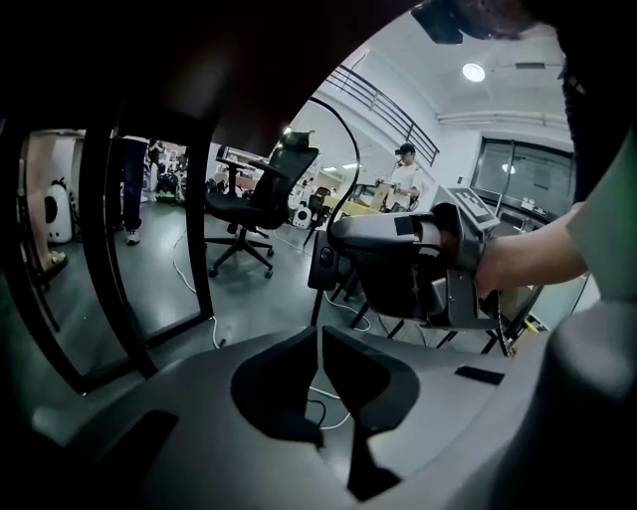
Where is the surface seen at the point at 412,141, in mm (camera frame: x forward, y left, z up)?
(3127, -2541, 3048)

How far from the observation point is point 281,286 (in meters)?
1.07

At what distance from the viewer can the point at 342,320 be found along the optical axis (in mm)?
960

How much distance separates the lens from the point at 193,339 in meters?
0.47

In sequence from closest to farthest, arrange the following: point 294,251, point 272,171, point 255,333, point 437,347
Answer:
point 255,333
point 272,171
point 437,347
point 294,251

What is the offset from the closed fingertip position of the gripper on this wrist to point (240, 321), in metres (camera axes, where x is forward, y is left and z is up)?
(0.560, 0.400, -0.283)

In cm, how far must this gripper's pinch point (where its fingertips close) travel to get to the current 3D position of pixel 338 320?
93.6

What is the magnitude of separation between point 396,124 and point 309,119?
2166mm

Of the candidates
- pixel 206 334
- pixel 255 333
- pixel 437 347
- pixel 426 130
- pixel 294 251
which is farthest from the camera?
pixel 426 130

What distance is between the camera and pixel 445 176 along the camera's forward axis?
10.628 feet

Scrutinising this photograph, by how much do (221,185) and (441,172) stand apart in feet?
17.98

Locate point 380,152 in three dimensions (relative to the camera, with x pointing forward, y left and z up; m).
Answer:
(3.238, -1.569, 2.572)

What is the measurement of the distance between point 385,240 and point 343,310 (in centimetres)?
104.0

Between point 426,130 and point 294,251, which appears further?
point 426,130

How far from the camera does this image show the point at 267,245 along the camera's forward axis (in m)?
1.38

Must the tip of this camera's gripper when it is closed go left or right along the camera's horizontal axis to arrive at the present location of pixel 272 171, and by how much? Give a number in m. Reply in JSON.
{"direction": "left", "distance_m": 0.259}

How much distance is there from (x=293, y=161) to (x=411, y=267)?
121.6 cm

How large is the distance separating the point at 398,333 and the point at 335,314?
53.9 cm

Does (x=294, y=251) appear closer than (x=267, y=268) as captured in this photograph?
No

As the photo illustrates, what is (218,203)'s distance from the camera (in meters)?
0.80

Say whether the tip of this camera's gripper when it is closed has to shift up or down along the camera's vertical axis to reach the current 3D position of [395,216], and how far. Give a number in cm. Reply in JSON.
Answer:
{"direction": "up", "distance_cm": 8.8}

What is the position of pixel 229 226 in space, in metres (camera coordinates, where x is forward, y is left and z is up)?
(0.991, 0.647, 0.201)

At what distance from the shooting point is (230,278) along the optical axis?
36.06 inches

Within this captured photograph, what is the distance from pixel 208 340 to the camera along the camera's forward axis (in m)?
0.50

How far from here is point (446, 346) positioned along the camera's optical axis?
1.00 metres

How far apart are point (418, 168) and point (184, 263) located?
2.43 metres

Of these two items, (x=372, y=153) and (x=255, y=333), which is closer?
(x=255, y=333)
